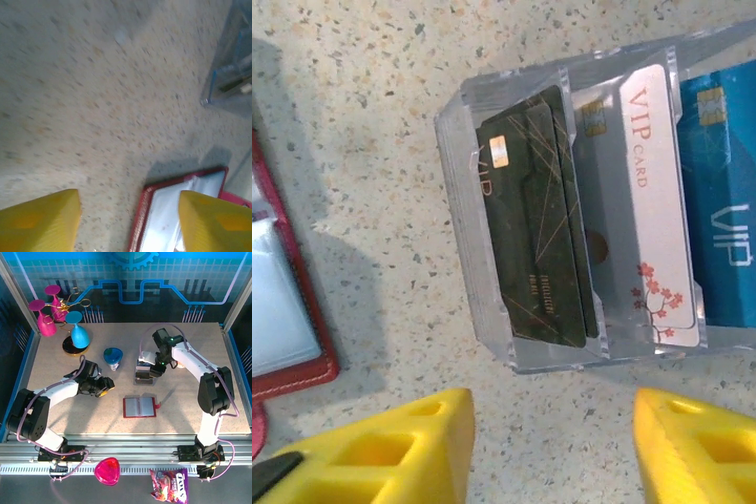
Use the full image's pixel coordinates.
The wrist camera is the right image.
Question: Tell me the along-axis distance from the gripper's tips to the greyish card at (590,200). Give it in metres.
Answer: 0.073 metres

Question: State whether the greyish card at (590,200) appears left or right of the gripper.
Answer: right

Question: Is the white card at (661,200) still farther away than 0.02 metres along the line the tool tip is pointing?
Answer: yep

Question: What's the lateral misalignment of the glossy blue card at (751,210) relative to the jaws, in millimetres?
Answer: right 65 millimetres

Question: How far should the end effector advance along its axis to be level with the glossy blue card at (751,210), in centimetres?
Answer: 5.8 centimetres

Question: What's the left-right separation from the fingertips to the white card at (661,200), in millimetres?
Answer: right 35 millimetres

